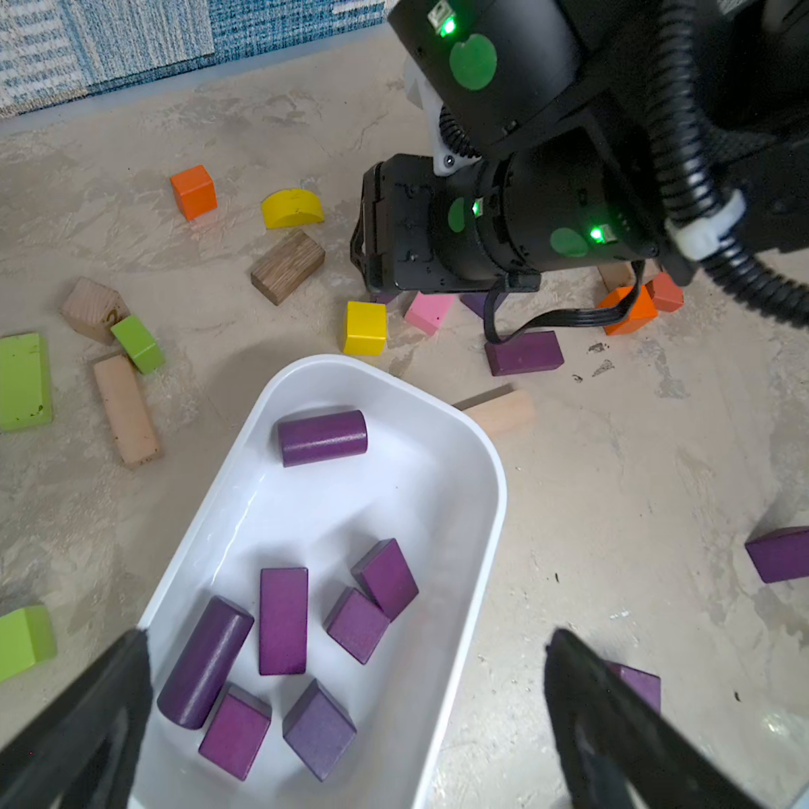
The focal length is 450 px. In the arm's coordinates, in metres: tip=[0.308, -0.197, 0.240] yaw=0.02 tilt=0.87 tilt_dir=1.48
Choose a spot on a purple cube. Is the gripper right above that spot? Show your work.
Purple cube: at (239, 726)
Spot straight below the gripper: (309, 612)
Offset right in the image ≈ -0.036 m
Offset up in the image ≈ -0.051 m
Image right, in the arm's axes = (cos(yaw), sin(yaw)) = (cos(0.02), sin(0.02)) = (1.000, 0.020)
Image up, in the arm's axes = (-sin(yaw), cos(yaw)) = (-0.020, 1.000)
Move = offset right × image right + offset up × image up = -0.036 × (1.000, 0.020) + (-0.051) × (-0.020, 1.000) = (-0.035, -0.052) m
Target = tip + move = (0.308, -0.197) + (-0.035, -0.052) = (0.273, -0.249) m
Length of the move = √((-0.035)² + (-0.052)²) = 0.063 m
Lined up (within 0.02 m)? 0.063 ≥ 0.02, so no
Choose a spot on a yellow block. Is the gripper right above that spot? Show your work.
Yellow block: at (293, 206)
Spot straight below the gripper: (309, 612)
Offset right in the image ≈ -0.021 m
Offset up in the image ≈ 0.293 m
Image right, in the arm's axes = (cos(yaw), sin(yaw)) = (cos(0.02), sin(0.02)) = (1.000, 0.020)
Image up, in the arm's axes = (-sin(yaw), cos(yaw)) = (-0.020, 1.000)
Move = offset right × image right + offset up × image up = -0.021 × (1.000, 0.020) + 0.293 × (-0.020, 1.000) = (-0.027, 0.293) m
Target = tip + move = (0.308, -0.197) + (-0.027, 0.293) = (0.281, 0.096) m
Length of the move = √((-0.027)² + 0.293²) = 0.294 m
Lined up (within 0.02 m)? 0.294 ≥ 0.02, so no
